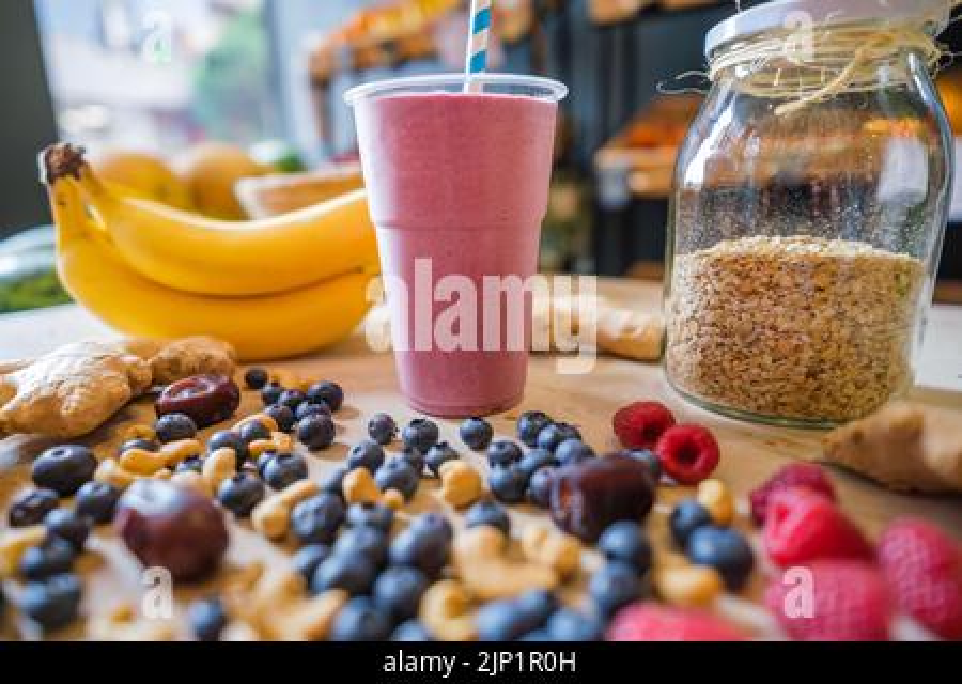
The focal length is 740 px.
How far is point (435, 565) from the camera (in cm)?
18.2
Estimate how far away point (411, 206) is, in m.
0.259
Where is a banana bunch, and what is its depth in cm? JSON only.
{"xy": [210, 266], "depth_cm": 32.5}
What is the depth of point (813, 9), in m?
0.234
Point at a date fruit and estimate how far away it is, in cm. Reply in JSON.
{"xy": [172, 529], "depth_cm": 17.8}
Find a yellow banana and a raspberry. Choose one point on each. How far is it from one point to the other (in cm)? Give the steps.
Yellow banana: at (223, 240), depth ≈ 32.9 cm
Raspberry: at (670, 625), depth ≈ 15.8 cm
Offset across the image ≈ 18.8 cm
Depth offset = 32.9 − 15.8 = 17.1 cm
Distance = √(offset across the image² + depth offset²) = √(18.8² + 17.1²) = 25.4 cm
